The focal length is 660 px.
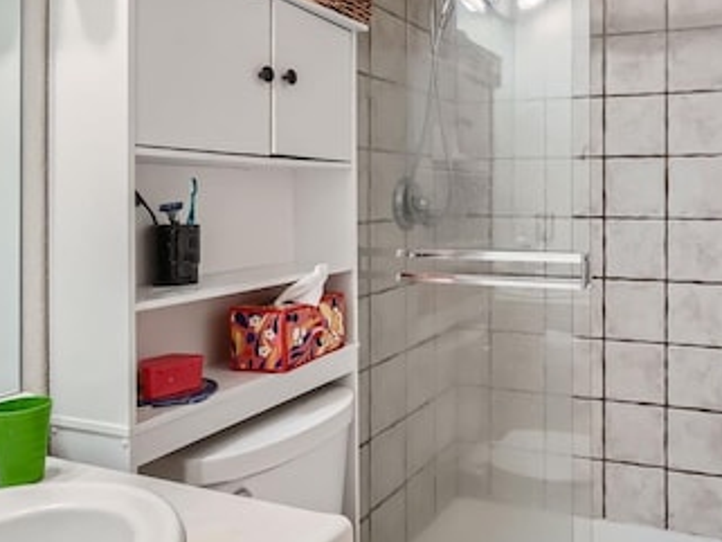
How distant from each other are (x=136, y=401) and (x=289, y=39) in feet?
2.34

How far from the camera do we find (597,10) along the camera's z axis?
6.90ft

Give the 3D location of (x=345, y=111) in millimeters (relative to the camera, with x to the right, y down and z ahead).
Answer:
(-29, -369, 1512)

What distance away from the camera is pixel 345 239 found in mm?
1582

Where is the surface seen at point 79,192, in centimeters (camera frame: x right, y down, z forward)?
(-42, -13, 112)

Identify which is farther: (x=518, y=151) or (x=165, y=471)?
(x=518, y=151)

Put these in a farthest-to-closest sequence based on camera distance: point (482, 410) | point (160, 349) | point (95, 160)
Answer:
point (482, 410)
point (160, 349)
point (95, 160)

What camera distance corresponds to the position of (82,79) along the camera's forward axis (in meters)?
1.09

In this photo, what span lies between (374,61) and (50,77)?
31.9 inches

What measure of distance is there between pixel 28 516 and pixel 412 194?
1.08 m

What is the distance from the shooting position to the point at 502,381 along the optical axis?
169 cm

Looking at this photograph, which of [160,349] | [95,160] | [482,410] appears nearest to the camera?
[95,160]

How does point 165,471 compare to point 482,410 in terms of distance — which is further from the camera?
point 482,410

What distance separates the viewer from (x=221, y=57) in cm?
119

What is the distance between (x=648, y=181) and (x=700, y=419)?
2.70 ft

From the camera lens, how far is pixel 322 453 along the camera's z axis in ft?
4.71

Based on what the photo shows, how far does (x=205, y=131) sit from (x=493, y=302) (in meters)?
0.82

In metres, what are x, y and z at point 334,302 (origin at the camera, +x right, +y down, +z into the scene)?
(-0.05, 0.07, 1.57)

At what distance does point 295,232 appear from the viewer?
1656mm

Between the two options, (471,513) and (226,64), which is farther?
(471,513)

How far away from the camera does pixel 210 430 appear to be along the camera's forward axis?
4.07 feet

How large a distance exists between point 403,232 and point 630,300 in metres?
0.95

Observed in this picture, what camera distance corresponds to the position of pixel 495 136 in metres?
1.58
